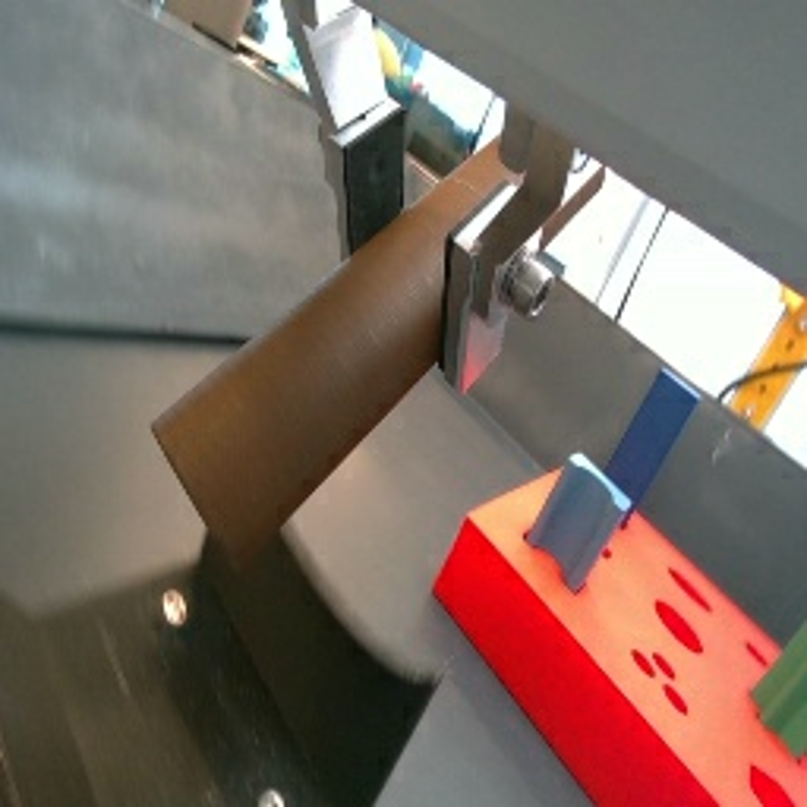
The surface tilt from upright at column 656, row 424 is 1 degree.
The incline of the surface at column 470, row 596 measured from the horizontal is 89 degrees.
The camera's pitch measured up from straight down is 70 degrees.
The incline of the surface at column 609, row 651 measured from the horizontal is 2 degrees.
